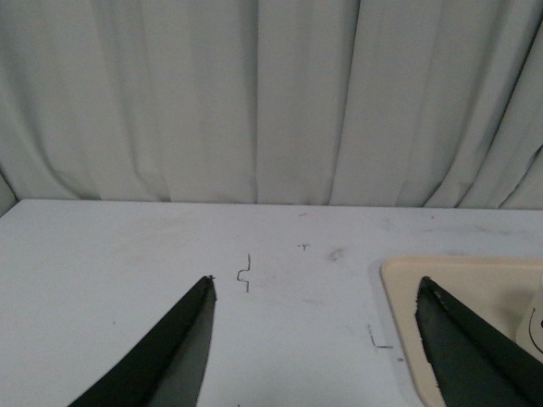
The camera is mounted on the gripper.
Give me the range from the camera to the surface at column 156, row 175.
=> Approximately 0.581 m.
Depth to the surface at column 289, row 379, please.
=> Approximately 0.348 m.
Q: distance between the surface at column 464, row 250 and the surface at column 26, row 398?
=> Approximately 0.539 m.
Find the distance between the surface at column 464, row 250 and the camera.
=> Approximately 0.518 m.
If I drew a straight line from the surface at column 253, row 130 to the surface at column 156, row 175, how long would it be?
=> Approximately 0.177 m.
